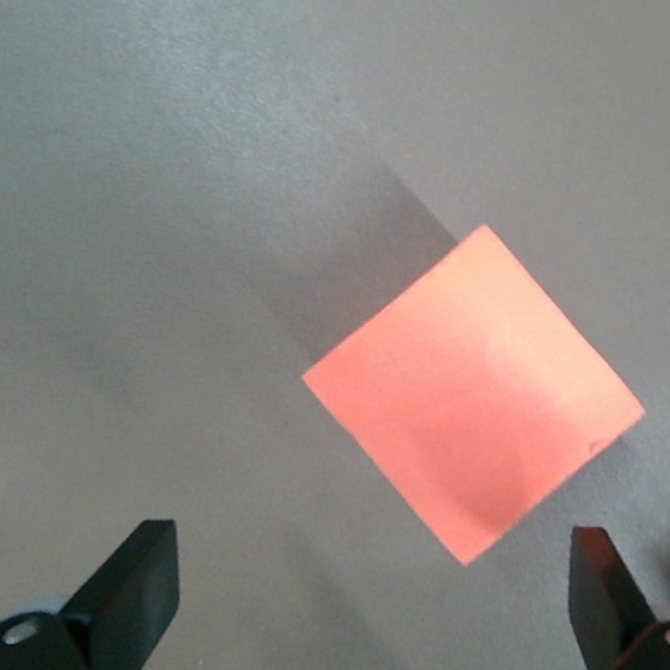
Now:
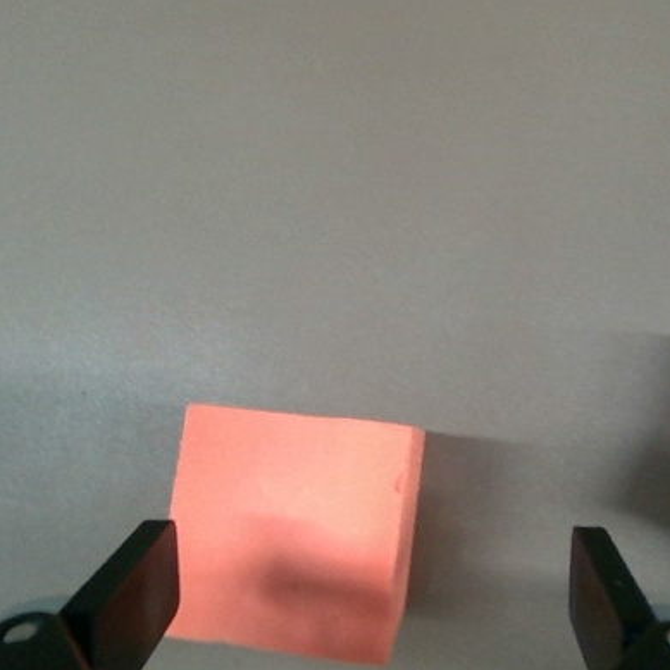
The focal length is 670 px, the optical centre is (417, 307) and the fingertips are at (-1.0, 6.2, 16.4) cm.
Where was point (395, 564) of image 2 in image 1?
[541, 497]
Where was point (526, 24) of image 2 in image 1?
out of view
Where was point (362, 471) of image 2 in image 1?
[577, 408]
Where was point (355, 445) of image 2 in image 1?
[589, 381]
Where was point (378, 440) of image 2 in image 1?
[609, 393]
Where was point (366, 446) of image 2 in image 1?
[596, 391]
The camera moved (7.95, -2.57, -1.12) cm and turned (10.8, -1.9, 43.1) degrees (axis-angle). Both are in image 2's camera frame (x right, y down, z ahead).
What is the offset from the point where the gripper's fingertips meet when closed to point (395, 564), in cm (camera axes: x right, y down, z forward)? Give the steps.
Same point in image 1: (541, 497)
Lens distortion: small
Without the rotation = (541, 497) rotated by (-10.8, 1.9, -43.1) degrees = (720, 475)
Parallax in x = 720 − 395 = 325 px
Pixels from centre = 720 − 417 = 303 px
Depth = (focal length × move right − pixels from centre × move ahead) ÷ parallax = (670 × 7.95 − 303 × (-1.12)) ÷ 325 = (5326.5 − (-339.36)) ÷ 325 = 5665.86 ÷ 325 = 17.4 cm
Right of the camera = (x − centre x) × depth ÷ focal length = (395 − 417) × 17.4 ÷ 670 = -0.6 cm
Down from the camera = (y − centre y) × depth ÷ focal length = (564 − 307) × 17.4 ÷ 670 = 6.7 cm
Offset = (right, down, depth) − fingertips = (-0.6, 6.7, 17.4) − (-1.0, 6.2, 16.4) = (0.4, 0.5, 1.0) cm
Would the fingertips close on that exact spot? maybe
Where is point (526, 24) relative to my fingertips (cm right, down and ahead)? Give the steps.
Same point in image 1: out of view, so can't triangulate
Estimated depth ≈ 25.9 cm
Right of the camera = (x − centre x) × depth ÷ focal length = (526 − 417) × 25.9 ÷ 670 = 4.2 cm
Down from the camera = (y − centre y) × depth ÷ focal length = (24 − 307) × 25.9 ÷ 670 = -10.9 cm
Offset = (right, down, depth) − fingertips = (4.2, -10.9, 25.9) − (-1.0, 6.2, 16.4) = (5.2, -17.1, 9.5) cm
Would the fingertips close on that exact spot? no
